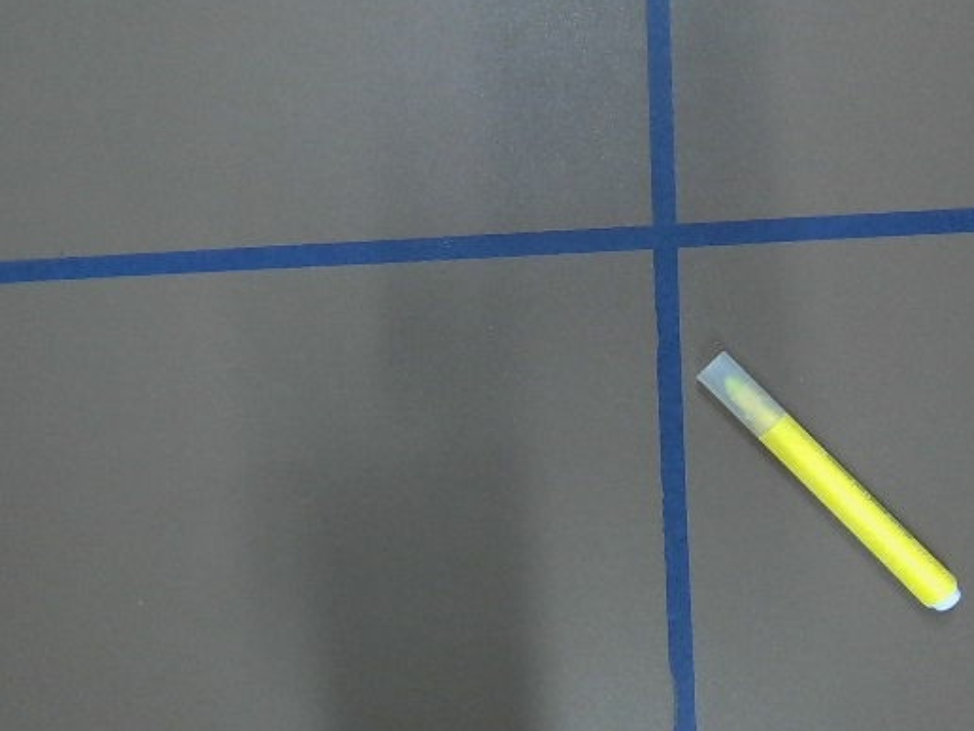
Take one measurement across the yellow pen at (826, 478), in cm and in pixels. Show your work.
Actual size ≈ 13.4 cm
Opposite edges: (711, 363), (954, 606)
Size in pixels = √((954 − 711)² + (606 − 363)²) = 344 px
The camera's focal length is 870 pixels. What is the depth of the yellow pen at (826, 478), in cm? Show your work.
Depth = focal length × actual size / size in pixels = 870 × 13.4 / 344 = 33.9 cm
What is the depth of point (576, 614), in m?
0.363
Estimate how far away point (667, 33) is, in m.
0.371
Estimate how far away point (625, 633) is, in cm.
36.1
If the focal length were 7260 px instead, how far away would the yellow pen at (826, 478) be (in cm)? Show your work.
Depth = focal length × actual size / size in pixels = 7260 × 13.4 / 344 = 282.8 cm
